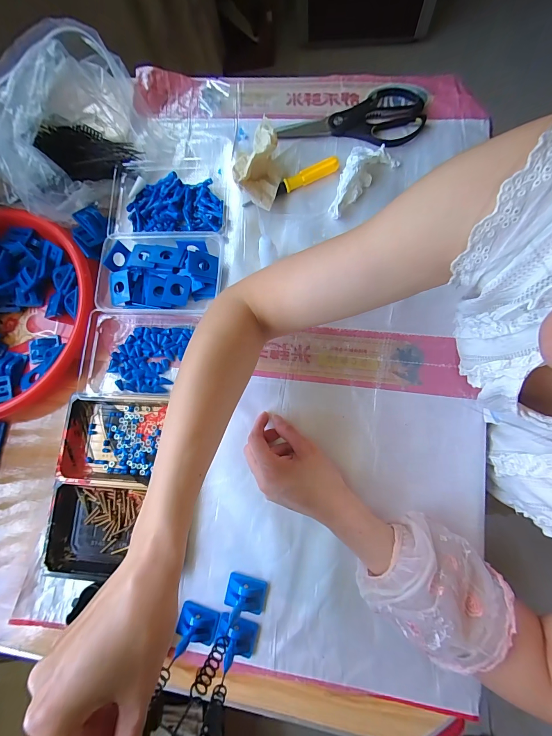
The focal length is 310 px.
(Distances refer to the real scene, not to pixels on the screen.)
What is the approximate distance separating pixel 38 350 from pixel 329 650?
1.720ft

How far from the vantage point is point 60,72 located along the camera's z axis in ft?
1.40

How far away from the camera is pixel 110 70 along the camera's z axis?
0.45 m

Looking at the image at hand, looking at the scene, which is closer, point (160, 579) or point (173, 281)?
point (160, 579)

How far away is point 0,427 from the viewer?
0.43m

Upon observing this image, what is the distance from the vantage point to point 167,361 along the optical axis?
16.70 inches

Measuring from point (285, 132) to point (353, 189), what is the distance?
15.6 cm

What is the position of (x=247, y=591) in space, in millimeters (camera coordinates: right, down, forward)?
(-32, 253, 350)

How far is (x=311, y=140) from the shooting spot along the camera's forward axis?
0.47 metres

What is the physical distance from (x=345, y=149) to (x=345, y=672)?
675 mm

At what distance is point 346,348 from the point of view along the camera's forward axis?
40.4cm

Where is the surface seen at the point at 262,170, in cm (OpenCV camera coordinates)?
(-2.0, -28.5, 44.8)

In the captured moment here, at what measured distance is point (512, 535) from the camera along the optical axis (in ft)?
1.72

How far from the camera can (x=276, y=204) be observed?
0.45 metres

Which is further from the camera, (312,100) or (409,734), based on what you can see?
(312,100)

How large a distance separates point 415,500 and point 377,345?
19.0 centimetres

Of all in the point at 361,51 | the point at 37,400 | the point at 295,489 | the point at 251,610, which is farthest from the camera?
the point at 361,51

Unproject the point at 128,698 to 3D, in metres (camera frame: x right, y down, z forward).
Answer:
(-0.094, 0.210, 0.197)

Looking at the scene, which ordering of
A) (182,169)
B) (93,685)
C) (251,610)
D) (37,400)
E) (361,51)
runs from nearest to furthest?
(93,685) < (251,610) < (37,400) < (182,169) < (361,51)

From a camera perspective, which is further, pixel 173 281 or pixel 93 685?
pixel 173 281

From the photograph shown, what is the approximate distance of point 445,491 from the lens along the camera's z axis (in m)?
0.36

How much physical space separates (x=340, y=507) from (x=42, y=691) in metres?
0.25

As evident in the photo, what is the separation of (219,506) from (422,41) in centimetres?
278.1
